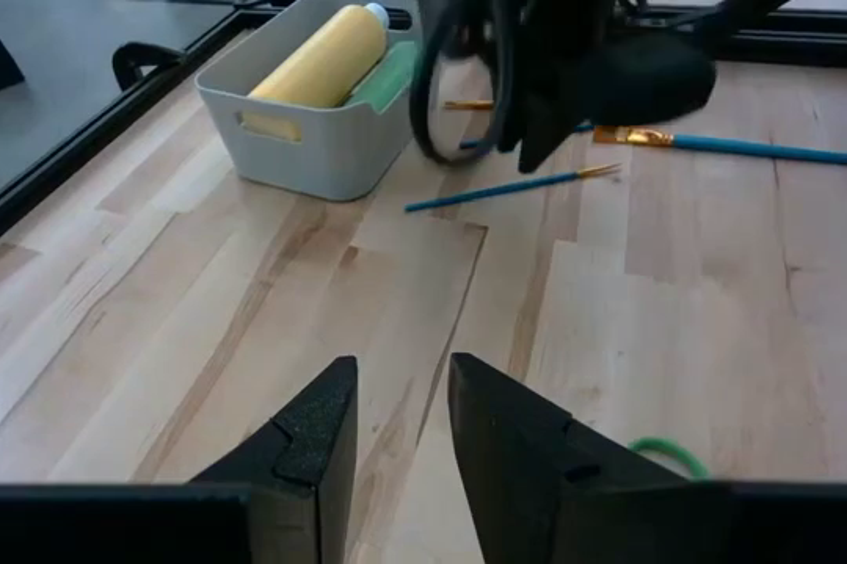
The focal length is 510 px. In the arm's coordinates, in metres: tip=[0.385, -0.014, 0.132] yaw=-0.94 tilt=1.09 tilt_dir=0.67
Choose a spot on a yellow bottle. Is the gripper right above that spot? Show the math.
Yellow bottle: at (319, 55)
Where the gripper would land: (410, 559)
Error right in the image ≈ -0.043 m
Error up in the image ≈ 0.320 m
Image right, in the arm's axes = (cos(yaw), sin(yaw)) = (cos(-0.94), sin(-0.94)) = (0.590, -0.808)
Image up, in the arm's axes = (-sin(yaw), cos(yaw)) = (0.808, 0.590)
Move = error right * image right + error up * image up = -0.043 * (0.590, -0.808) + 0.320 * (0.808, 0.590) = (0.233, 0.224) m
Goal = tip + move = (0.385, -0.014) + (0.233, 0.224) = (0.618, 0.210) m
Distance to move = sqrt(0.233^2 + 0.224^2) = 0.323 m
Lined up (within 0.02 m)? 0.323 >= 0.02, so no
